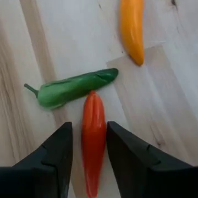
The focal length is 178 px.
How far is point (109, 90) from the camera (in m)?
0.104
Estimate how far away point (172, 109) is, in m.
0.098
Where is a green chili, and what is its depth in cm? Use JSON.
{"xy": [72, 87], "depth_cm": 10.2}
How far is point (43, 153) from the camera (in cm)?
6.7
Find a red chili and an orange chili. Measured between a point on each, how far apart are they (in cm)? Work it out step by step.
Red chili: pixel (93, 137), depth: about 9.6 cm
Orange chili: pixel (132, 27), depth: about 10.3 cm
Offset in the image plane: about 6.6 cm
Depth offset = 10.3 - 9.6 = 0.7 cm
Total distance = sqrt(offset in the image plane^2 + depth offset^2) = sqrt(6.6^2 + 0.7^2) = 6.6 cm
